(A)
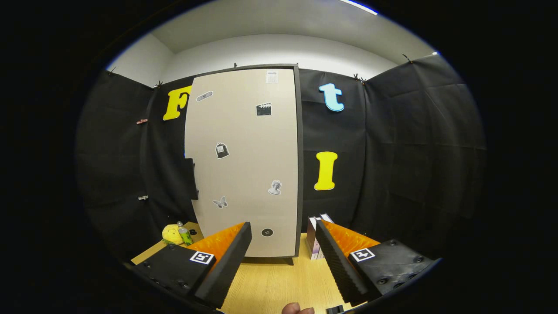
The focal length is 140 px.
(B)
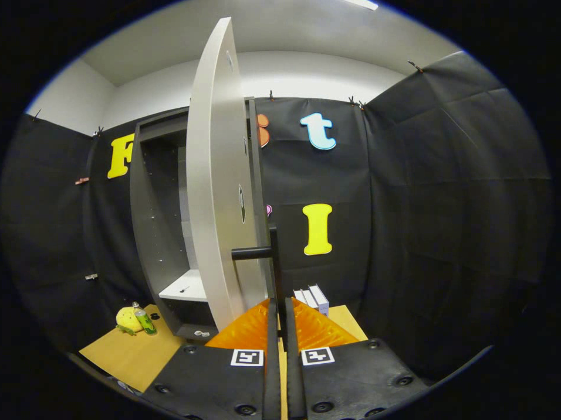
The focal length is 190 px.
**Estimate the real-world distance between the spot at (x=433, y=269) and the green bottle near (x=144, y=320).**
~132.5 centimeters

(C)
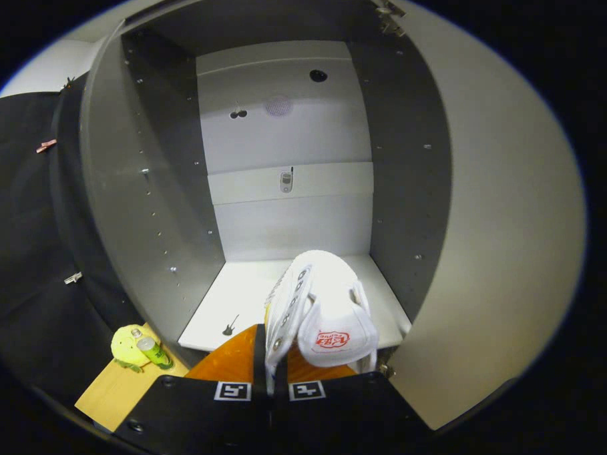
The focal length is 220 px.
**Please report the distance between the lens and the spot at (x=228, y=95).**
~37.0 centimeters

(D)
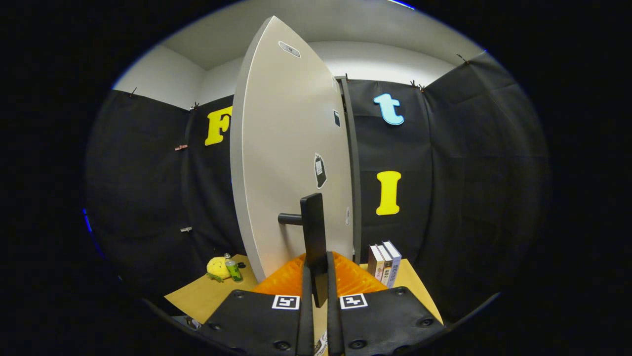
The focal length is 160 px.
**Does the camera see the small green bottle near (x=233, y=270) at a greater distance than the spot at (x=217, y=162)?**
no

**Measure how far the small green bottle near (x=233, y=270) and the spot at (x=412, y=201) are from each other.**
~109.0 centimeters

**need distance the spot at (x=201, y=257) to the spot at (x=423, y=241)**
~171.8 centimeters

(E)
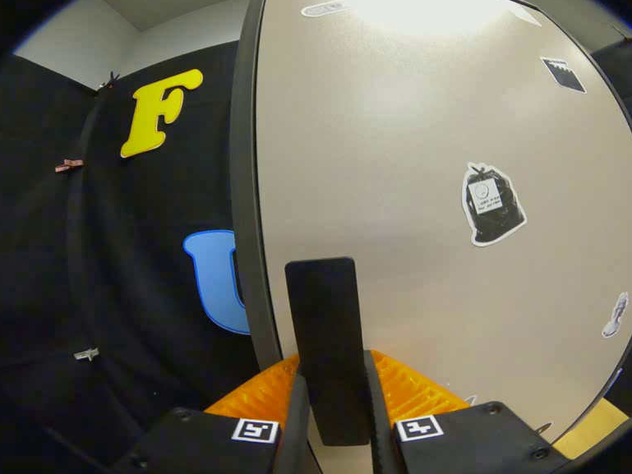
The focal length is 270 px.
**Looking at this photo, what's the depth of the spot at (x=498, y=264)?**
~14.1 centimeters

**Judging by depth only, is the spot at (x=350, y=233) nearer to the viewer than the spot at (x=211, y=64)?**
yes

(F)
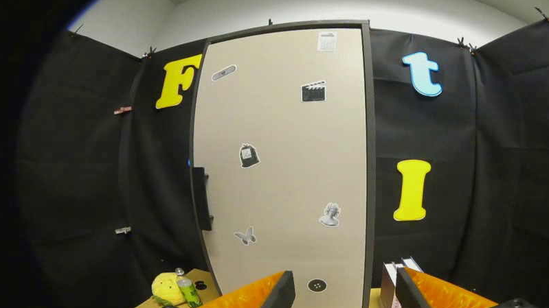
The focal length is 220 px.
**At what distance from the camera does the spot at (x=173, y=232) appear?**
~105.1 centimeters

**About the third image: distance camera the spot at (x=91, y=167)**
~13.0 centimeters

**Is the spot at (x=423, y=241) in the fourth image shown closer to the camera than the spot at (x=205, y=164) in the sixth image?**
no

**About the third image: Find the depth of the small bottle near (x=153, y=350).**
~38.6 centimeters

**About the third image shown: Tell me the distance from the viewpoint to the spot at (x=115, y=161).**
~16.6 centimeters

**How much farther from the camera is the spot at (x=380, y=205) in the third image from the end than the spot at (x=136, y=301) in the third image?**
70.6 centimeters

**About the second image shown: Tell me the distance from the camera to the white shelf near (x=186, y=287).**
~51.1 centimeters

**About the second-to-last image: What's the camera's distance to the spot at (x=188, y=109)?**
~64.3 centimeters

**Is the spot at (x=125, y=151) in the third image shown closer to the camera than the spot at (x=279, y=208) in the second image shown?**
yes

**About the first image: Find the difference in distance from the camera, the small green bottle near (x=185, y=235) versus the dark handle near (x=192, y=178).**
~13.3 centimeters

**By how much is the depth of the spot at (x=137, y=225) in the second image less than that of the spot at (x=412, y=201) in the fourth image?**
45.4 centimeters

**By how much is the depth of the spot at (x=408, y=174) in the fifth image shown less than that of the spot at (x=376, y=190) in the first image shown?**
72.5 centimeters

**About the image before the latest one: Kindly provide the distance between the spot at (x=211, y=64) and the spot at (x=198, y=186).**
~47.7 centimeters

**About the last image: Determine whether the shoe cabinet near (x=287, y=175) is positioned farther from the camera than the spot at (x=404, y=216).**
no

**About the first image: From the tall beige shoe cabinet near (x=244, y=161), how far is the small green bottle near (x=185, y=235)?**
~60.5 centimeters

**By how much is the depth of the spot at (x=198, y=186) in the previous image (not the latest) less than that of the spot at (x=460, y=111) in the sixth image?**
13.0 centimeters

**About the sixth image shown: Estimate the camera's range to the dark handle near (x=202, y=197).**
~46.9 centimeters

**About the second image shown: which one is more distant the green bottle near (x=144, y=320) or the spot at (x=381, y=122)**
the spot at (x=381, y=122)

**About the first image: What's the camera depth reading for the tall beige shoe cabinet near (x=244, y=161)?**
~41.8 centimeters

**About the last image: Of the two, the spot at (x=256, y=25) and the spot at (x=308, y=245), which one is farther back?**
the spot at (x=256, y=25)

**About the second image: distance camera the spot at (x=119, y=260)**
~78.8 centimeters

